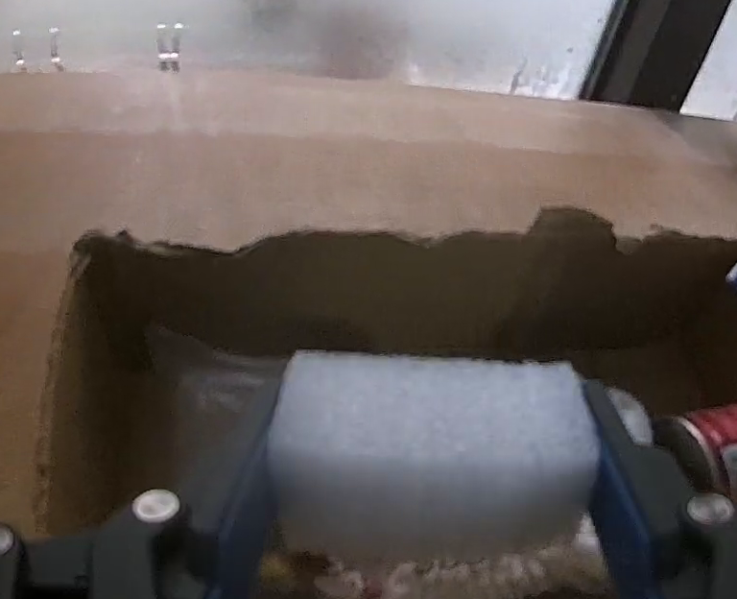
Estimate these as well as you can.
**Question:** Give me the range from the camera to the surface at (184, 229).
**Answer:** Somewhere near 26.4cm.

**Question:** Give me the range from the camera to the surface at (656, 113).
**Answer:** Somewhere near 41.6cm.

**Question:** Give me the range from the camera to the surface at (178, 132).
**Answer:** Somewhere near 30.8cm.

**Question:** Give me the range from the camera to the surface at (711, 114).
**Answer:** Somewhere near 45.5cm.

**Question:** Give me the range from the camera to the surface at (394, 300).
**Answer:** Somewhere near 19.7cm.

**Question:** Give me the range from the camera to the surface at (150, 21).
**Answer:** Somewhere near 37.3cm.

